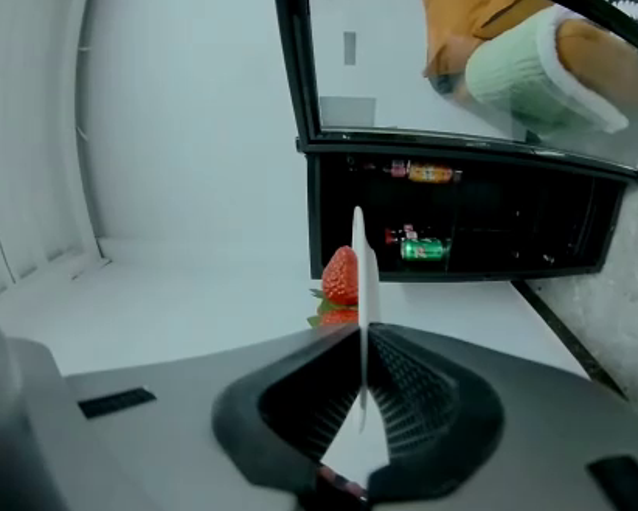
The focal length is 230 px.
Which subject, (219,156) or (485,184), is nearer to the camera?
(485,184)

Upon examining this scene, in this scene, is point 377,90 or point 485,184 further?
point 485,184

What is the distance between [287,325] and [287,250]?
374 mm

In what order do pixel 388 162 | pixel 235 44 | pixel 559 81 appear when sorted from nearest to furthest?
pixel 559 81 < pixel 388 162 < pixel 235 44

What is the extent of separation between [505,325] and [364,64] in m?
1.07

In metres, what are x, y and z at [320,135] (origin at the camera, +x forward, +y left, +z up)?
(0.433, 0.003, 0.238)

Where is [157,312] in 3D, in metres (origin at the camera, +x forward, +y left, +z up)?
(1.075, 0.783, -0.294)

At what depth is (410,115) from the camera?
376 millimetres

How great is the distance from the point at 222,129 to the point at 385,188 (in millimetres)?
772

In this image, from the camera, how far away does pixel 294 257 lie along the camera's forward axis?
4.043 ft

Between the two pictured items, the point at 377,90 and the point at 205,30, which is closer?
the point at 377,90

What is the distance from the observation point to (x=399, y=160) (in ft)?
1.92

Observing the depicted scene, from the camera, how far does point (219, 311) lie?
1.05 metres

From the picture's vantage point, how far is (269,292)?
110.2cm

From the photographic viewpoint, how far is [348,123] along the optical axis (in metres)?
0.41

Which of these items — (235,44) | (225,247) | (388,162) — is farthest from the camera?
(225,247)

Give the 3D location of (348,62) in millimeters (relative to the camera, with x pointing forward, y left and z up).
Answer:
(304, -36, 313)

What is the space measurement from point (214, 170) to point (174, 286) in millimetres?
635

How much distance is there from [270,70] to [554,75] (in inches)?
37.87

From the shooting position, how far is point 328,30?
0.842 feet

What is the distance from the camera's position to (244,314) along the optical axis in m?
1.03

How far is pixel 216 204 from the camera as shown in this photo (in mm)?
1127

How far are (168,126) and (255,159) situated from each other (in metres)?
0.51
